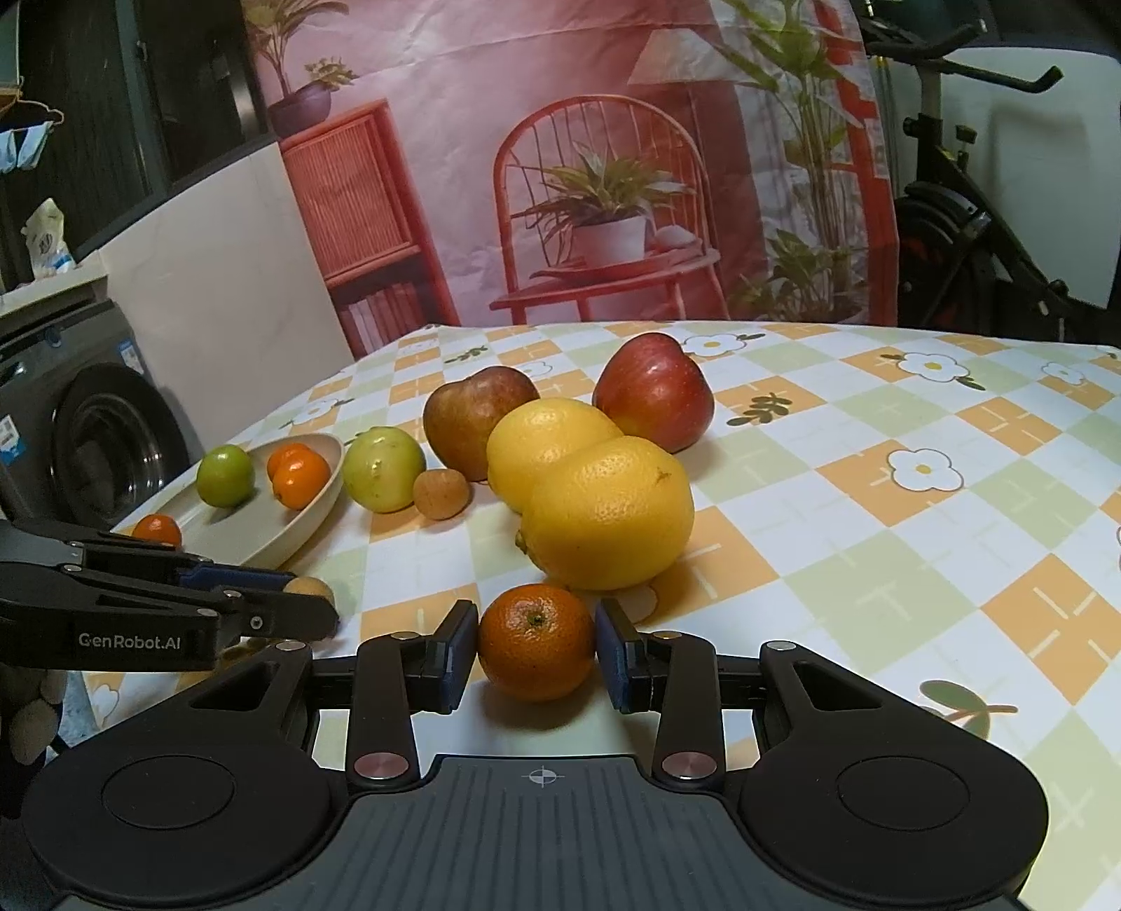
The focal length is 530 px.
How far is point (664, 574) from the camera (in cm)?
19.9
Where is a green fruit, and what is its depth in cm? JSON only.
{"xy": [383, 463], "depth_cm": 27.0}
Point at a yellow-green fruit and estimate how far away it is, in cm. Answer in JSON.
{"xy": [609, 517], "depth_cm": 17.0}
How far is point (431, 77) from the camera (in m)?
0.685
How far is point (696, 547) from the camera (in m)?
0.207
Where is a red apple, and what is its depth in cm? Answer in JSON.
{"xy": [651, 390], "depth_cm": 23.6}
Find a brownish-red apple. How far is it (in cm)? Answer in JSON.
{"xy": [461, 413], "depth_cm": 26.4}
